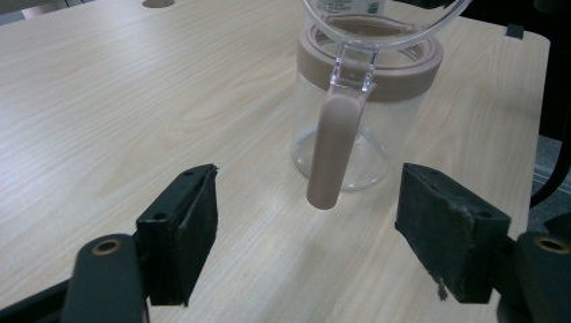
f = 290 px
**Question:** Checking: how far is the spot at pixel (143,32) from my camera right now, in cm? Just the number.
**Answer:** 37.4

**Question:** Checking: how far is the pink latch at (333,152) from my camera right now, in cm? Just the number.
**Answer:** 14.2

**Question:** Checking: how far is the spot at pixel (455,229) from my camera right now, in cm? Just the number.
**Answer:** 7.2

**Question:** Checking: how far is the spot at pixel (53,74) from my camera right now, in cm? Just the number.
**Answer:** 29.8

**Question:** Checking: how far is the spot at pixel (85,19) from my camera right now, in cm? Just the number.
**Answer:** 39.8

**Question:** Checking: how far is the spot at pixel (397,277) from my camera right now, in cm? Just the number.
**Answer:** 16.7

